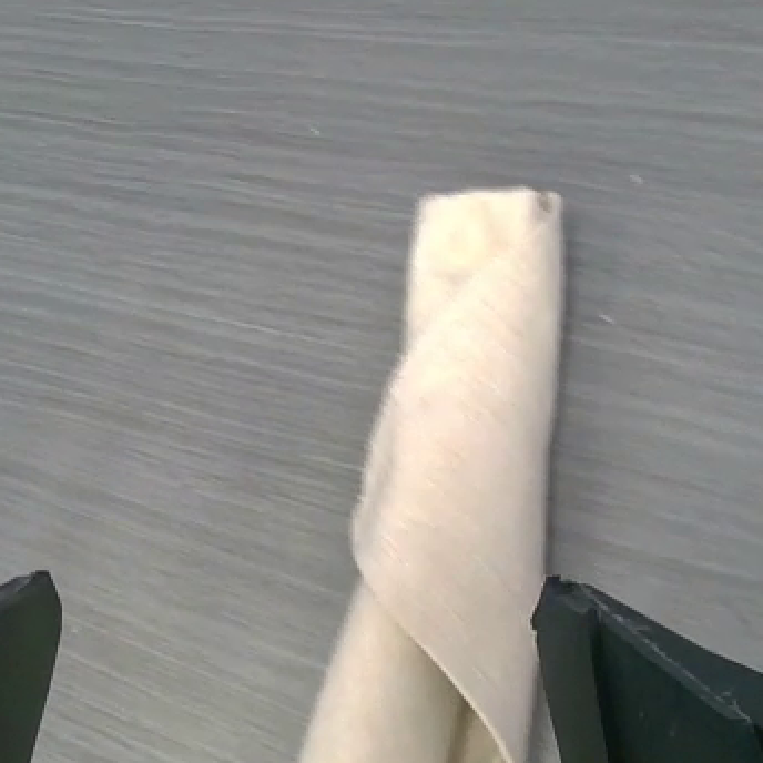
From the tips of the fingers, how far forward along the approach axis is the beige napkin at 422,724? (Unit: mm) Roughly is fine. 51 mm
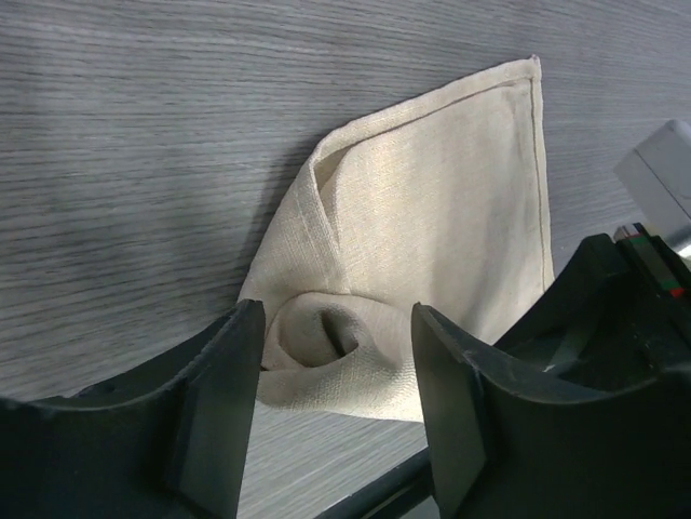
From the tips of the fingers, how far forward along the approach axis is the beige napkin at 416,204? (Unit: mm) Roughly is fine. 77 mm
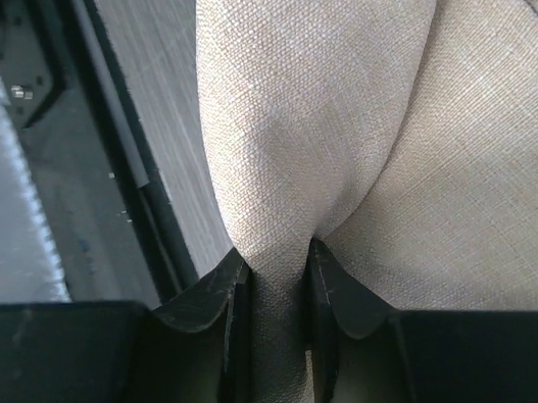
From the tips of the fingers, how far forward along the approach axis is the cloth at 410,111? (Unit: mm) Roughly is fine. 16 mm
